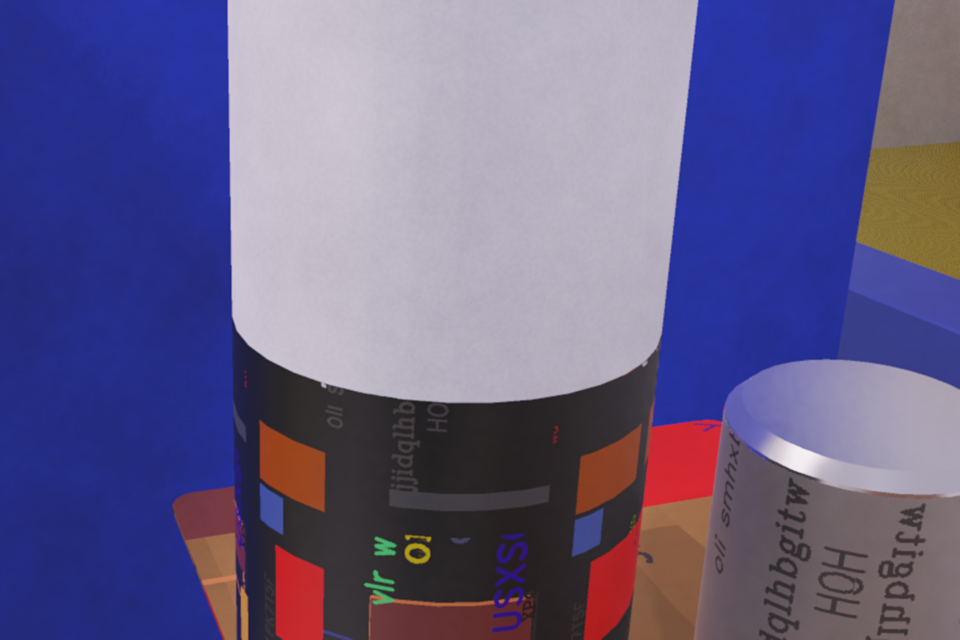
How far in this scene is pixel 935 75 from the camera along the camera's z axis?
14.730ft

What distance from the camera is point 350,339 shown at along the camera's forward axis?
24.8 cm

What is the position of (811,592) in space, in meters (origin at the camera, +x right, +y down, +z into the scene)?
(0.082, 0.067, 0.344)

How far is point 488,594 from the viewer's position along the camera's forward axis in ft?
0.869

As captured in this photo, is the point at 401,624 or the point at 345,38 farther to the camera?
the point at 401,624

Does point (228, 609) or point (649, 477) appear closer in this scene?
point (228, 609)

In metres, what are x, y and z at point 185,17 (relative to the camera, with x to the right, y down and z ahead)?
(-0.126, -0.130, 0.599)

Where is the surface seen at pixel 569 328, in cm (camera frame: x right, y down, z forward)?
(1.6, 0.2, 24.9)

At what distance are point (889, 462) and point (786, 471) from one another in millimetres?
24

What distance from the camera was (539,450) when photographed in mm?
256

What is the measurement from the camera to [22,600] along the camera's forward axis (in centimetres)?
64.8

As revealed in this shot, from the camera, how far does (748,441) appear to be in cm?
35.0

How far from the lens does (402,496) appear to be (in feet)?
0.840

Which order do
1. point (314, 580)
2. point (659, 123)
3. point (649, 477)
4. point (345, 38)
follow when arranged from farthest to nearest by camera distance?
1. point (649, 477)
2. point (314, 580)
3. point (659, 123)
4. point (345, 38)

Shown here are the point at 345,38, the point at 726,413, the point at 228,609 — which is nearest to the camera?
the point at 345,38

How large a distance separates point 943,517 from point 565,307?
5.40 inches

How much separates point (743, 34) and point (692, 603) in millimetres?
428

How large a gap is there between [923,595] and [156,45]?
0.399 m

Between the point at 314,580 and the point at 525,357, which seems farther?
the point at 314,580

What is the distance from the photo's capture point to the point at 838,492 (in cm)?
33.3

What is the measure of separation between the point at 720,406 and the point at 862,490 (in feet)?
1.898

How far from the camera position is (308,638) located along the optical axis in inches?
10.86

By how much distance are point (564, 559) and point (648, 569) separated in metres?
0.230
